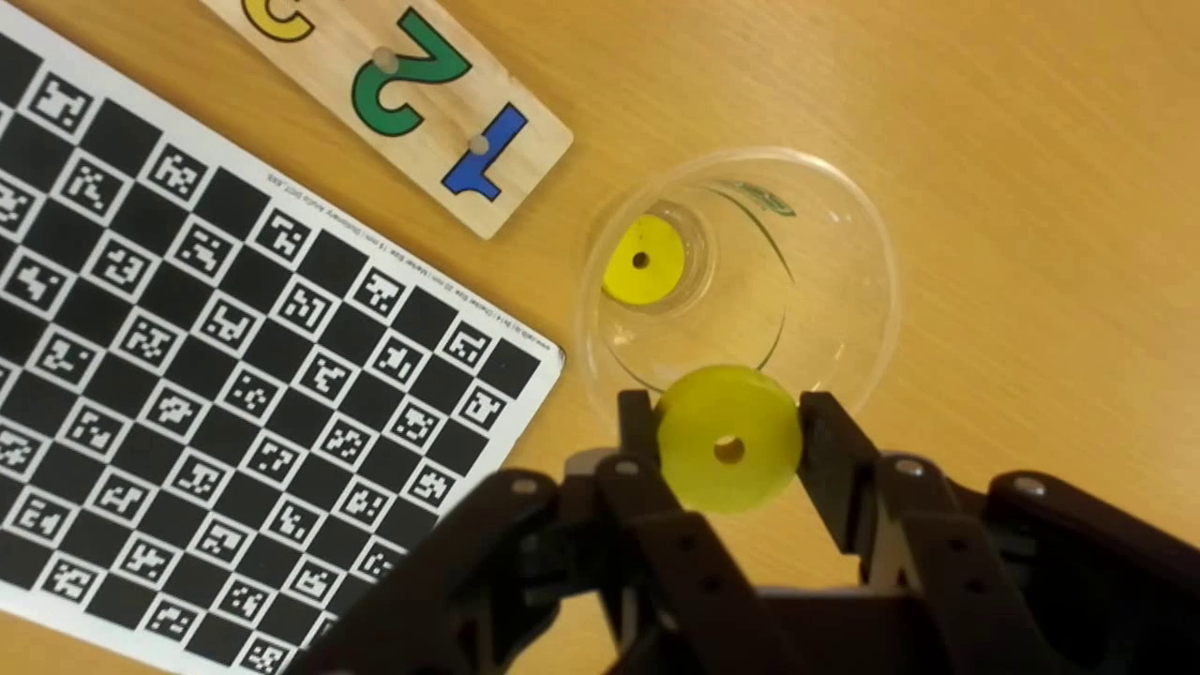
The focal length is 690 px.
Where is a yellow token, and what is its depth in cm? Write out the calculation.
Pixel: (731, 439)
Endpoints: (720, 366), (739, 510)
Span in pixels = √((739 - 720)² + (510 - 366)²) = 145 px
Physical span ≈ 3.6 cm
Depth = focal length × physical span / span in pixels = 690 × 3.6 / 145 = 17.1 cm
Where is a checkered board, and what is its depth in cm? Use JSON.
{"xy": [268, 392], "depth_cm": 26.9}
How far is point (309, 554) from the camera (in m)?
0.286
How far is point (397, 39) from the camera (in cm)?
24.2
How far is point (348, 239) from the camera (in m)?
0.263
